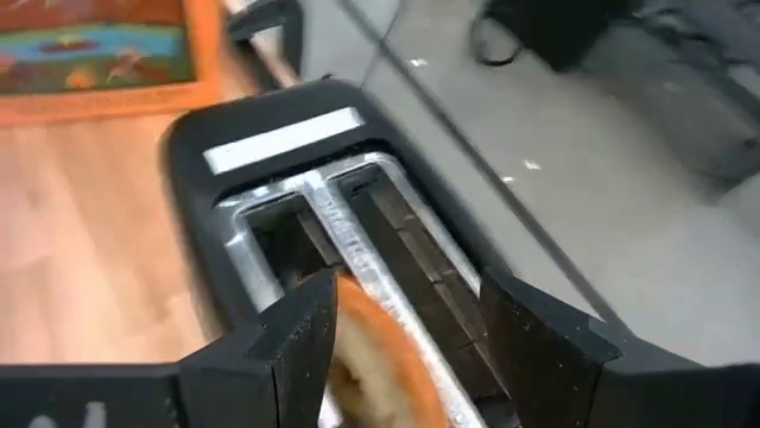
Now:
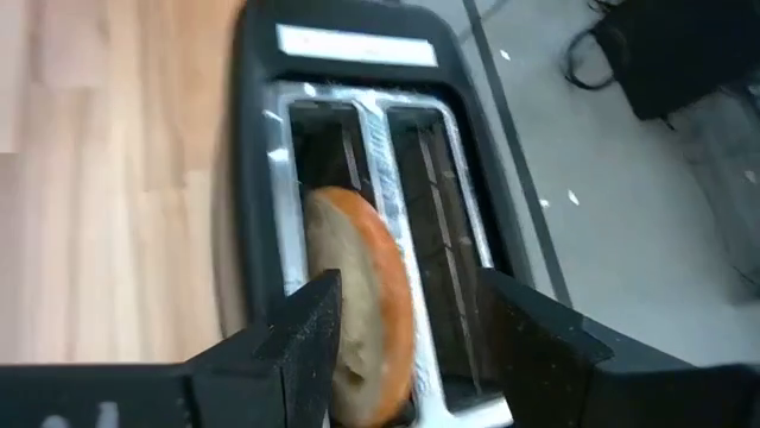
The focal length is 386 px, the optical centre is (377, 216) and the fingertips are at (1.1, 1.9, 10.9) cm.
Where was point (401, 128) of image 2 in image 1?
[350, 190]
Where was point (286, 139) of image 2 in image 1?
[251, 245]
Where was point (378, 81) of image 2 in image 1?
[311, 161]
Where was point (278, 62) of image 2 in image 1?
[216, 184]
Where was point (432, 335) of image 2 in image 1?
[453, 372]
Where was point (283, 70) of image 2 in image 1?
[223, 189]
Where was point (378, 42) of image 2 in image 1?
[298, 128]
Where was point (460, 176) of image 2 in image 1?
[419, 215]
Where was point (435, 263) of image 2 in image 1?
[429, 297]
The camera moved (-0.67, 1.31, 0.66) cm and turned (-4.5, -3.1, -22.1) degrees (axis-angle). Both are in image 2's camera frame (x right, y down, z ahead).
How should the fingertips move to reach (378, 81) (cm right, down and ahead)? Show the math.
Same point in image 1: (311, 161)
Lens distortion: small
With the camera's turn undone = (311, 161) rotated by (4.5, 3.1, 22.1) degrees = (362, 114)
Disparity in y = 114 − 81 = 33 px
Pixels from centre = 114 − 216 = -102 px
Depth = (focal length × move down − pixels from centre × move ahead) / disparity = (386 × 1.31 − (-102) × 0.66) / 33 = (505.66 − (-67.32)) / 33 = 572.98 / 33 = 17.4 cm
Right of the camera = (x − centre x) × depth / focal length = (378 − 377) × 17.4 / 386 = 0.0 cm
Down from the camera = (y − centre y) × depth / focal length = (81 − 216) × 17.4 / 386 = -6.1 cm
From the fingertips = (right, down, depth) − fingertips = (0.0, -6.1, 17.4) − (1.1, 1.9, 10.9) = (-1.1, -8.0, 6.5) cm
Is that point where the fingertips would close? no
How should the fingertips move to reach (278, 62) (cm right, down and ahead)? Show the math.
Same point in image 1: (216, 184)
Lens distortion: small
With the camera's turn undone = (216, 184) rotated by (4.5, 3.1, 22.1) degrees = (267, 101)
Disparity in y = 101 − 62 = 39 px
Pixels from centre = 101 − 216 = -115 px
Depth = (focal length × move down − pixels from centre × move ahead) / disparity = (386 × 1.31 − (-115) × 0.66) / 39 = (505.66 − (-75.9)) / 39 = 581.56 / 39 = 14.9 cm
Right of the camera = (x − centre x) × depth / focal length = (278 − 377) × 14.9 / 386 = -3.8 cm
Down from the camera = (y − centre y) × depth / focal length = (62 − 216) × 14.9 / 386 = -5.9 cm
From the fingertips = (right, down, depth) − fingertips = (-3.8, -5.9, 14.9) − (1.1, 1.9, 10.9) = (-4.9, -7.8, 4.0) cm
Is that point where the fingertips would close? no
